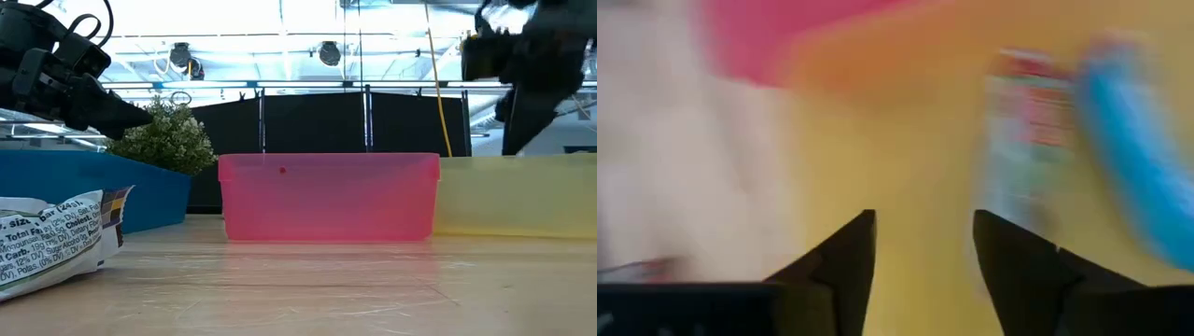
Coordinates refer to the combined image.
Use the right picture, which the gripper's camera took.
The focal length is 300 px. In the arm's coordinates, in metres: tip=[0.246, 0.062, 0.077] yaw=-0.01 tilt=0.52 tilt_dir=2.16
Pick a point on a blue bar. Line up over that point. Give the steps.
Blue bar: at (1131, 158)
Spot straight below the gripper: (955, 207)
Error right in the image ≈ 0.090 m
Error up in the image ≈ 0.026 m
Image right, in the arm's axes = (cos(yaw), sin(yaw)) = (cos(-0.01), sin(-0.01)) = (1.000, -0.010)
Image up, in the arm's axes = (-sin(yaw), cos(yaw)) = (0.010, 1.000)
Move = error right × image right + error up × image up = 0.090 × (1.000, -0.010) + 0.026 × (0.010, 1.000) = (0.090, 0.025) m
New position = tip + move = (0.246, 0.062) + (0.090, 0.025) = (0.336, 0.087) m
Distance to move = √(0.090² + 0.025²) = 0.093 m
Lined up to begin with (within 0.02 m)? 0.093 ≥ 0.02, so no
